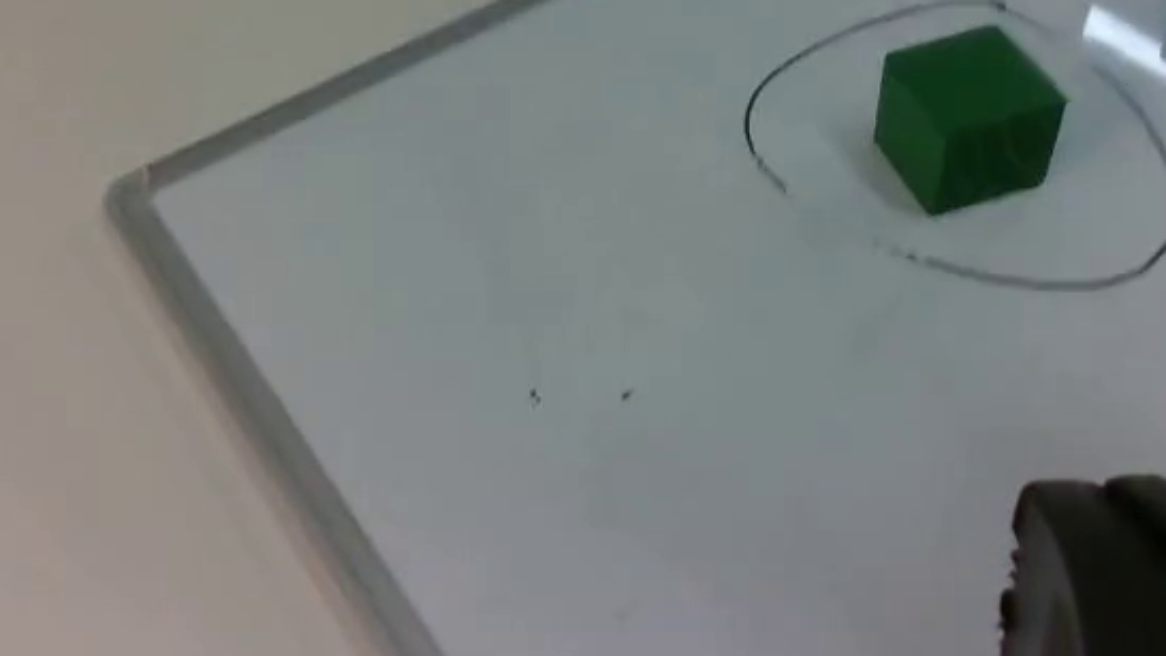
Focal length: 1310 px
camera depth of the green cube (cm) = 48.0
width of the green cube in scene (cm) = 7.1
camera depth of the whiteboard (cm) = 45.9
